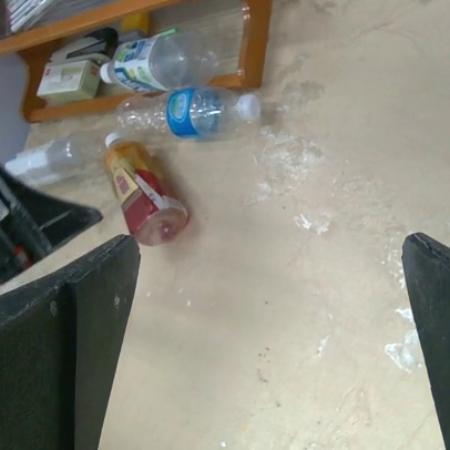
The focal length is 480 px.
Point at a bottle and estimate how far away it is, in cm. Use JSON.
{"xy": [163, 62], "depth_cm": 61.4}
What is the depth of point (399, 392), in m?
0.45
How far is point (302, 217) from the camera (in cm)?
54.8
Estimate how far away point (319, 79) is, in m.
0.58
